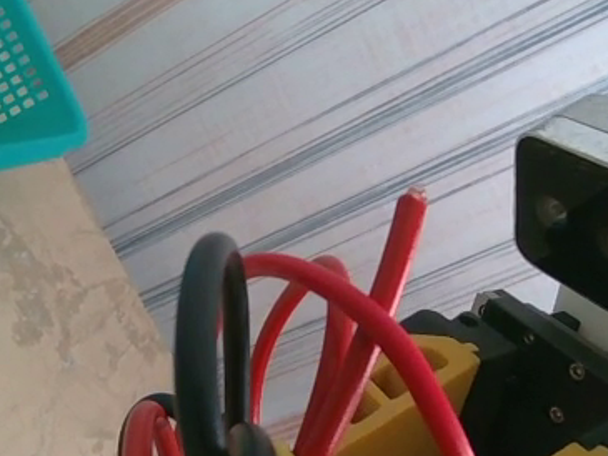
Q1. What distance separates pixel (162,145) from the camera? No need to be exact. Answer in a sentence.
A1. The picture puts pixel (162,145) at a depth of 75 cm.

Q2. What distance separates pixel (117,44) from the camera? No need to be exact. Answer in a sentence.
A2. The picture puts pixel (117,44) at a depth of 73 cm.

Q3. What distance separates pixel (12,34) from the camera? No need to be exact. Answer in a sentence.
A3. The picture puts pixel (12,34) at a depth of 52 cm.

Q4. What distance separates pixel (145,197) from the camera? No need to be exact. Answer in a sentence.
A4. The picture puts pixel (145,197) at a depth of 77 cm.

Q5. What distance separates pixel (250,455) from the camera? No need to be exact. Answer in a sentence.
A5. The picture puts pixel (250,455) at a depth of 7 cm.

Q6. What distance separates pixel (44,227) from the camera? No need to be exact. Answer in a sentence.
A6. The picture puts pixel (44,227) at a depth of 60 cm.

